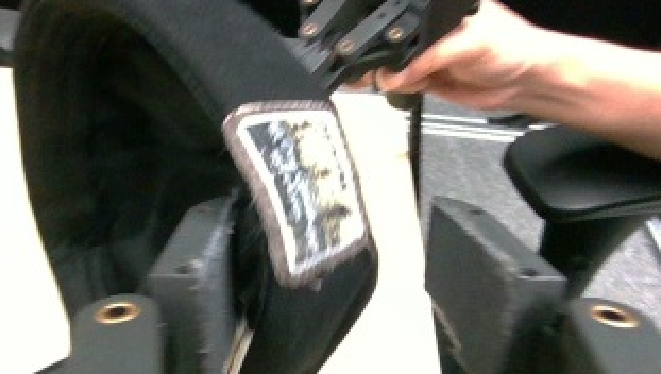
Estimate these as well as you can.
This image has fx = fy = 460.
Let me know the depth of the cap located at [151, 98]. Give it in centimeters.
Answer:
Approximately 18.1 cm.
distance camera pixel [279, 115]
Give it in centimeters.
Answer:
Approximately 10.9 cm.
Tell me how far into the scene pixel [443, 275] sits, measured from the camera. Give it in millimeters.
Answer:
Approximately 95 mm.
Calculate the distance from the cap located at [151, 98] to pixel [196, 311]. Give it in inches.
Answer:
Approximately 5.2 in.
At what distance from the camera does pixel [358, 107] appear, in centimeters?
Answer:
Approximately 44.2 cm.
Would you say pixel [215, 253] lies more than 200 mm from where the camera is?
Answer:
Nope.
